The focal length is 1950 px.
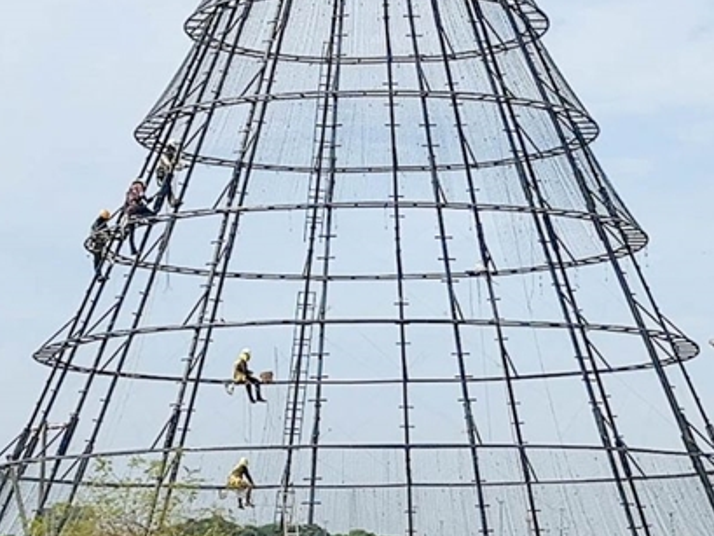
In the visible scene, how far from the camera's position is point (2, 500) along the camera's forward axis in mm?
38755

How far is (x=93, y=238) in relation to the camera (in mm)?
40042

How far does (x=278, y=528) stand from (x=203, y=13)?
38.4ft

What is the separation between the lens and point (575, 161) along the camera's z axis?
40.4 m

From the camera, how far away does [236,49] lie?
4105 cm

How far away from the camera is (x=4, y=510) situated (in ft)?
126

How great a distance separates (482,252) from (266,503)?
696 centimetres

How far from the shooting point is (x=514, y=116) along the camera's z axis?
131 ft

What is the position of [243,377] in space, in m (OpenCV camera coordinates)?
(-2.20, 2.13, 37.92)

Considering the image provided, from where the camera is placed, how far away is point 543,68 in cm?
4111

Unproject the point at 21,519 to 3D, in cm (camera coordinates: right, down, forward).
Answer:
(-631, 473, 3685)

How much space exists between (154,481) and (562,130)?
1145cm

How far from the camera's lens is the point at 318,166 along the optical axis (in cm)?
3983

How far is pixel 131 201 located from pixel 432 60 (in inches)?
271

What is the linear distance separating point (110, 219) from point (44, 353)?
3071 millimetres

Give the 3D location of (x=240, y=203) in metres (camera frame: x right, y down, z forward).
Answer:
(-2.41, -1.33, 40.11)

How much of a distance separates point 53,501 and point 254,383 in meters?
4.49

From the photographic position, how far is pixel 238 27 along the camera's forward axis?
41.6 m
